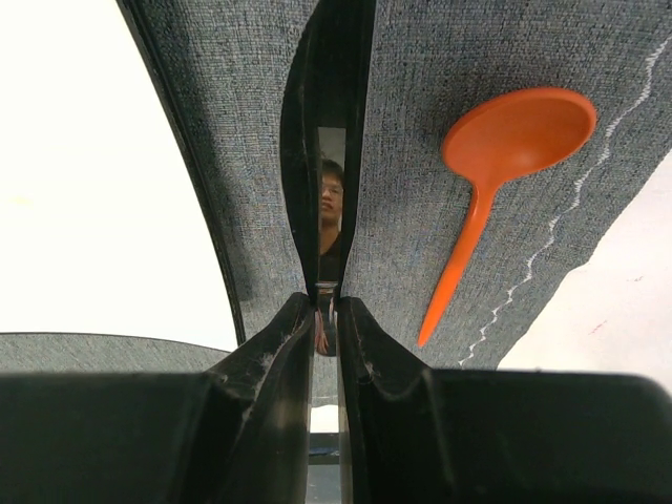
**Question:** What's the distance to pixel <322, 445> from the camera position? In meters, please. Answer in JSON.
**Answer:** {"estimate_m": 0.440}

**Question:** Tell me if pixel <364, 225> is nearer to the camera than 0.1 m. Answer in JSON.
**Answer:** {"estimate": false}

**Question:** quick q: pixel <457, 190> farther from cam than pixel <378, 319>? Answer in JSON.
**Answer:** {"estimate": false}

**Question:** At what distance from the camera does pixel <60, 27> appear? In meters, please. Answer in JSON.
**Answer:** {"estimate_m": 0.096}

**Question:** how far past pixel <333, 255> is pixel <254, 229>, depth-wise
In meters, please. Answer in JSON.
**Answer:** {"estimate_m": 0.042}

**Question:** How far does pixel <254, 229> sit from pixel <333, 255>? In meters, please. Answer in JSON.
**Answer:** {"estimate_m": 0.053}

